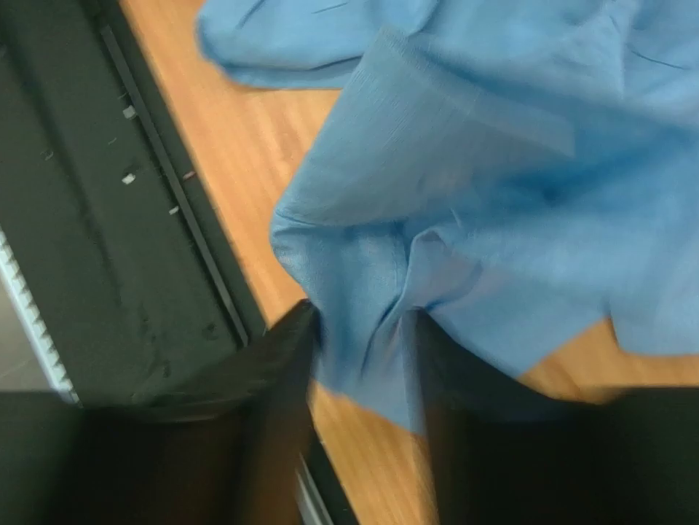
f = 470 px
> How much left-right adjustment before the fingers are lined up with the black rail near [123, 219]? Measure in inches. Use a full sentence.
The lateral shift required before the jaws line up with the black rail near [123, 219] is 6 in to the left.
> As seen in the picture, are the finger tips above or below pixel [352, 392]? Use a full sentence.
The finger tips appear above pixel [352, 392] in the picture.
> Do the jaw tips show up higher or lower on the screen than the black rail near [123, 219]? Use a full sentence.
The jaw tips are lower in the picture.
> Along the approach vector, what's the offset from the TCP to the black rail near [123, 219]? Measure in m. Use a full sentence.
Moving straight along its axis, the tool tip reaches the level of the black rail near [123, 219] after 0.14 m.
